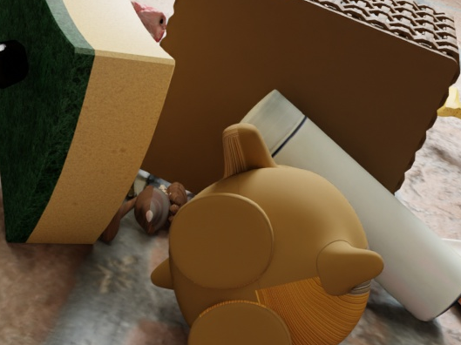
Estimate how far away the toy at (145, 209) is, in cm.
70.9
